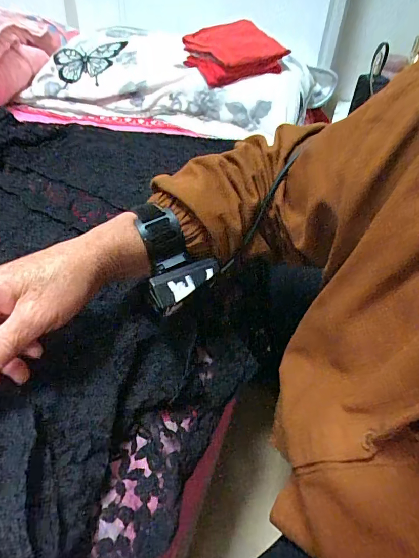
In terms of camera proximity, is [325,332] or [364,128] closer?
[364,128]

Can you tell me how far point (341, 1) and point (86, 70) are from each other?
1.875 feet

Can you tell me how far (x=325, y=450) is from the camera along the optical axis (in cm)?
26.1

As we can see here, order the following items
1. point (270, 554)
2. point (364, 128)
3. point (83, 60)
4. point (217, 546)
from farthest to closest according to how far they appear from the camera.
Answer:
point (83, 60) → point (217, 546) → point (270, 554) → point (364, 128)

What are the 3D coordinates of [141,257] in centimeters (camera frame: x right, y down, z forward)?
(-5.9, -1.9, 31.3)

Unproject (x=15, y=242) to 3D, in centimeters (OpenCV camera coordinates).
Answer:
(-24.4, -4.6, 45.1)

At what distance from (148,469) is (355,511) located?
165 millimetres

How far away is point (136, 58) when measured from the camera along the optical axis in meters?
0.787

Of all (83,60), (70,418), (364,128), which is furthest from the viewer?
(83,60)

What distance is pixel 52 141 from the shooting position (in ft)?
2.196

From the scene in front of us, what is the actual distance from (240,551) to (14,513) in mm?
621

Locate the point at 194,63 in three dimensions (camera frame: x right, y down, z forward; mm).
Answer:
(-32, -463, 769)

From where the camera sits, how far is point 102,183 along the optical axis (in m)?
0.583

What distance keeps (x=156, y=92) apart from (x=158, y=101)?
0.016 meters

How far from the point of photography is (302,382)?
1.066 feet

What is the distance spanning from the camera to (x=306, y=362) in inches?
12.91

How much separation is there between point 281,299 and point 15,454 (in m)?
0.288

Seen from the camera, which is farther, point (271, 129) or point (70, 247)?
point (271, 129)

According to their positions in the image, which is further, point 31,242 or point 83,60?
point 83,60

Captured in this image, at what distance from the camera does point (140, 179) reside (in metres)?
0.592

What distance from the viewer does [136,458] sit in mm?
308

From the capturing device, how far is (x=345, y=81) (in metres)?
0.895

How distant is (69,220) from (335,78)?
758 mm
